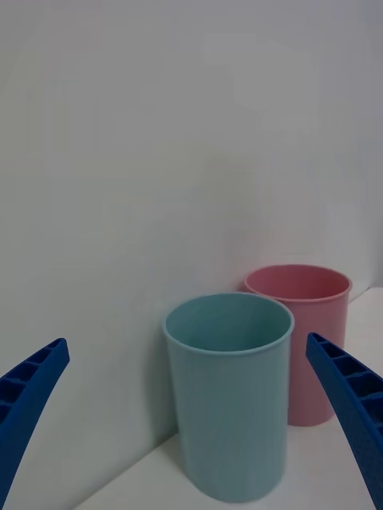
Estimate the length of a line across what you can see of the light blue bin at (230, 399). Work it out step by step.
True size ≈ 14.3 cm
Edges: (175, 406), (288, 389)
Size in pixels = sqrt((288 - 175)^2 + (406 - 389)^2) = 114 px
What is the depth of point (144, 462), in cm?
46.1
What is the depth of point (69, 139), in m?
0.331
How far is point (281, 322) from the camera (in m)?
0.423
